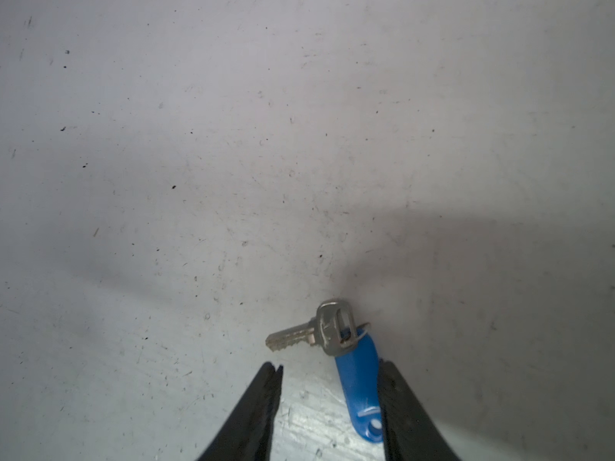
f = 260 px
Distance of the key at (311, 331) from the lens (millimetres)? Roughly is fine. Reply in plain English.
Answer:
140 mm, roughly.
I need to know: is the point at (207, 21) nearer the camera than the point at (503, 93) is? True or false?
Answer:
false
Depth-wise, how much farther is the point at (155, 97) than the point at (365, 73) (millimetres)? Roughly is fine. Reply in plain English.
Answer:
About 66 mm.
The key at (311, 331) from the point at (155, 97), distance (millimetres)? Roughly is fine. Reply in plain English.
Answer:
approx 212 mm
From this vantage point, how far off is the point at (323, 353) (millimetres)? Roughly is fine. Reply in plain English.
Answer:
About 138 mm from the camera.
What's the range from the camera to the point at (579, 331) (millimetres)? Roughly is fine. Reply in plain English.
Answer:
Approximately 99 mm.
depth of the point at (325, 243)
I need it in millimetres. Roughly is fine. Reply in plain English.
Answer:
The point at (325, 243) sits about 147 mm away.
